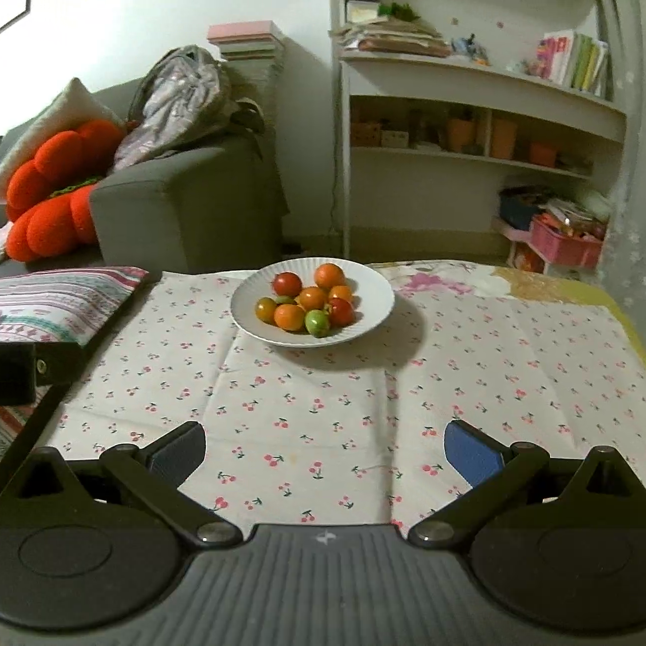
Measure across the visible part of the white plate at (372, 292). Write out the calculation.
Physical size: about 20.9 cm
Edges: (230, 308), (393, 296)
Apparent size = sqrt((393 - 230)^2 + (308 - 296)^2) = 163 px
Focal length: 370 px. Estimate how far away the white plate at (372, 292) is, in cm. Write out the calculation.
Distance from the camera = focal length * physical size / apparent size = 370 * 20.9 / 163 = 47.4 cm
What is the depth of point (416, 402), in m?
0.381
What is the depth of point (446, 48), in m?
0.667
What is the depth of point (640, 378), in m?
0.364
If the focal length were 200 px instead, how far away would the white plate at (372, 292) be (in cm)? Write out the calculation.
Distance from the camera = focal length * physical size / apparent size = 200 * 20.9 / 163 = 25.6 cm
